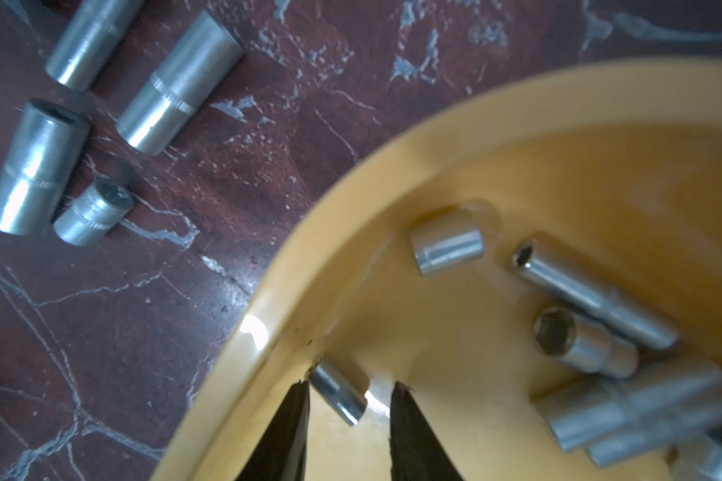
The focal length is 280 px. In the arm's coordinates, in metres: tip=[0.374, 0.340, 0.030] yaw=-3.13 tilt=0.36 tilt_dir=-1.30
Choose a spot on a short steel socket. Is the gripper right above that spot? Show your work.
Short steel socket: pixel (338, 396)
Where the gripper would land: (349, 386)
Gap right in the picture ~ -0.004 m
Gap up in the picture ~ -0.003 m
Picture right, in the arm's axes = (cos(yaw), sin(yaw)) = (cos(-3.13), sin(-3.13)) = (-1.000, -0.012)
Picture up, in the arm's axes = (-sin(yaw), cos(yaw)) = (0.012, -1.000)
Move = gap right * picture right + gap up * picture up = -0.004 * (-1.000, -0.012) + (-0.003) * (0.012, -1.000) = (0.004, 0.003) m
Target = tip + move = (0.374, 0.340) + (0.004, 0.003) = (0.378, 0.343) m
Length of the move = sqrt(0.004**2 + 0.003**2) = 0.005 m
Lined up (within 0.02 m)? 0.005 < 0.02, so yes
